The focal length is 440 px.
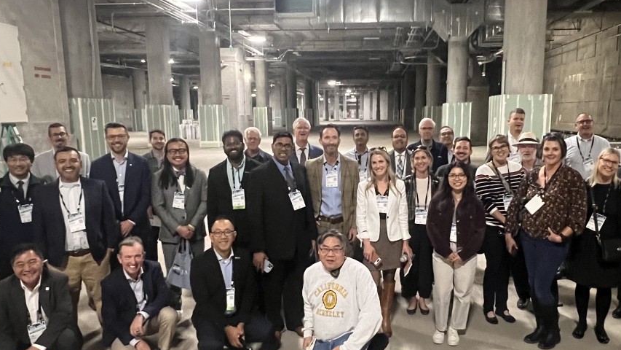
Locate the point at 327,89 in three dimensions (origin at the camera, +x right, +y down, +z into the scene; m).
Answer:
(1.80, -8.07, 41.26)

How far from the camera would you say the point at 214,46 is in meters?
14.9

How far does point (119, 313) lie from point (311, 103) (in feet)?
105

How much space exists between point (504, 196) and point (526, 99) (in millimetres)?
3724

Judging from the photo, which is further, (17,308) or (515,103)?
(515,103)

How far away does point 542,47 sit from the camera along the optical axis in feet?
20.1

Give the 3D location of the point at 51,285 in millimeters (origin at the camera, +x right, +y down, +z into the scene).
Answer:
(-1453, 627, 2650)

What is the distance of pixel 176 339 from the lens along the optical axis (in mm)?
3245

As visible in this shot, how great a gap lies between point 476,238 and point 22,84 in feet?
26.3

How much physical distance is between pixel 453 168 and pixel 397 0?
877 cm

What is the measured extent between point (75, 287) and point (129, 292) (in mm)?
575

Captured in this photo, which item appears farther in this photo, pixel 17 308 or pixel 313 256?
pixel 313 256

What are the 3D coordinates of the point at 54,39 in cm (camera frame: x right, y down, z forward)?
(-464, -248, 859)

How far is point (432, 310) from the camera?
347 cm

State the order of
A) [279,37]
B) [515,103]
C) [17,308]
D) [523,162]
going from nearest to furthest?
[17,308] < [523,162] < [515,103] < [279,37]

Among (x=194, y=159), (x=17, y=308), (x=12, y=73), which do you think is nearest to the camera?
(x=17, y=308)

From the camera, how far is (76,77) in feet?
29.9

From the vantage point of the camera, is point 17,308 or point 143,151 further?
point 143,151

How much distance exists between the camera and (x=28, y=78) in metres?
8.01

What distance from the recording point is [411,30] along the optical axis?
13848mm

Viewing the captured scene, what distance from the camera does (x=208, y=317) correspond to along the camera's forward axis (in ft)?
9.21

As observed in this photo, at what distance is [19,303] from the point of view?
260 centimetres

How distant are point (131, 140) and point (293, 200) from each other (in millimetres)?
16640
